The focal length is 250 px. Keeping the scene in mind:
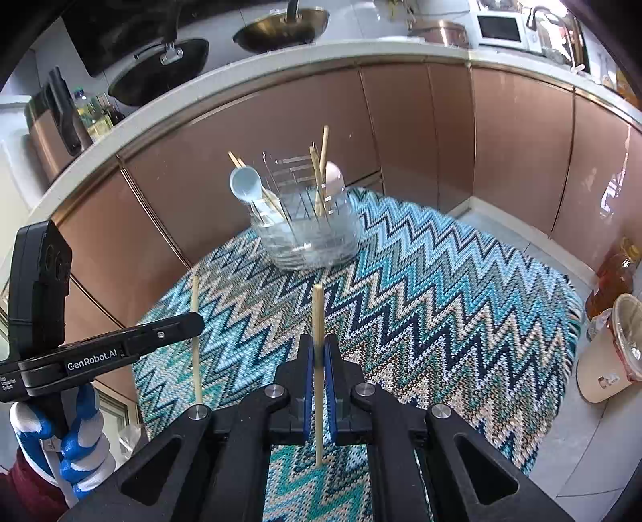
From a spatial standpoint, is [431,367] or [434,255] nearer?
[431,367]

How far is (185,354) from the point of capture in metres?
0.327

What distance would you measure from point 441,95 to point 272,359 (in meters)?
0.907

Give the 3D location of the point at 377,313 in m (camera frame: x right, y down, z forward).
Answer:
(0.073, 0.041, 0.295)

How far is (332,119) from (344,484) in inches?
25.49

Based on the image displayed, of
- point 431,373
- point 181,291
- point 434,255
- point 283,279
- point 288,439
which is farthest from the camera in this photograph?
point 181,291

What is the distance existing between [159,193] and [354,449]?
519mm

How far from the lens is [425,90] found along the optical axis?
543 millimetres

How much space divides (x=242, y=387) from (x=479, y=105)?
117.6 centimetres

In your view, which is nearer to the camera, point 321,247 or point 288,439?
point 288,439

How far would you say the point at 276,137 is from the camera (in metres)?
0.457

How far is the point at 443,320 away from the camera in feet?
0.858

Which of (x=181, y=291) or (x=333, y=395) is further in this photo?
(x=181, y=291)

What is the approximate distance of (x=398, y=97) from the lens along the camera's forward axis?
525 millimetres

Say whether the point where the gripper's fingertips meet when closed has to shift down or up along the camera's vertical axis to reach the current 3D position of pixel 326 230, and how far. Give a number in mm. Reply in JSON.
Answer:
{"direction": "up", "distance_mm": 101}

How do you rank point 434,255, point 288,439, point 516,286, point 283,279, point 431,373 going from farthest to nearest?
point 283,279
point 434,255
point 516,286
point 431,373
point 288,439

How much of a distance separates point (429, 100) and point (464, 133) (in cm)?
28.1

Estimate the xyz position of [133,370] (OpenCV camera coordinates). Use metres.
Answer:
(-0.330, 0.162, 0.331)

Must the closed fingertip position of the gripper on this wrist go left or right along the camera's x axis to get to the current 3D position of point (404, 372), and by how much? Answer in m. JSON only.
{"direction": "right", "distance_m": 0.090}

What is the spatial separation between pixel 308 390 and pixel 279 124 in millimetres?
520

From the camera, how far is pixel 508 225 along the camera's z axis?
887mm

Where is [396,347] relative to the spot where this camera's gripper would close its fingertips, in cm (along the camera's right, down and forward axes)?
(8.6, 3.9, 12.7)

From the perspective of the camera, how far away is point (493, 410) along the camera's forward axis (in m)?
0.171

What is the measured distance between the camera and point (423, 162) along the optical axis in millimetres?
713

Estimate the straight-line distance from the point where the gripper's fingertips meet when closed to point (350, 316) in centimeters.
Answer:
17.8

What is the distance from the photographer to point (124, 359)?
11.0 centimetres

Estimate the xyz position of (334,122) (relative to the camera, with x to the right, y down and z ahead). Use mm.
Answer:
(40, -369, 495)
